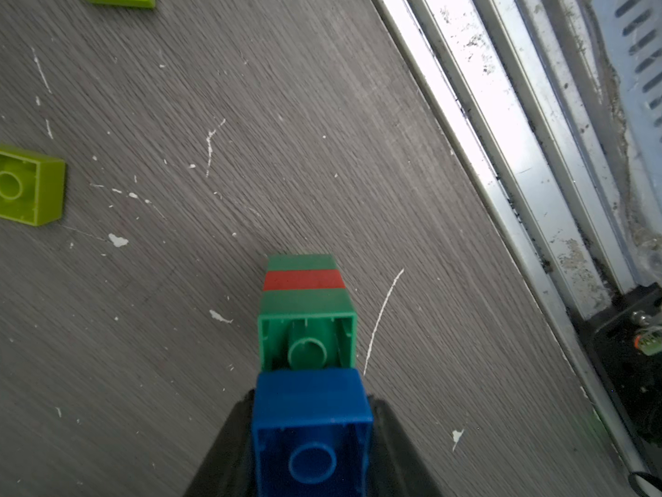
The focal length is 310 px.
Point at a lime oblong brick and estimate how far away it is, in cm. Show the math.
Position in the image: (18, 178)
Edges: (6, 218), (23, 149)
Apparent size = √((23 - 6)² + (218 - 149)²) = 71 px
Actual size ≈ 3.5 cm
Distance = focal length × actual size / apparent size = 310 × 3.5 / 71 = 15.3 cm
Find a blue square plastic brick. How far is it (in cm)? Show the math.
Position in the image: (312, 418)
Edges: (254, 445), (369, 437)
Apparent size = √((369 - 254)² + (445 - 437)²) = 115 px
Actual size ≈ 2.9 cm
Distance = focal length × actual size / apparent size = 310 × 2.9 / 115 = 7.8 cm
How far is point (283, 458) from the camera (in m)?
0.08
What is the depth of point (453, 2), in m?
0.17
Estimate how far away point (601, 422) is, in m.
0.25
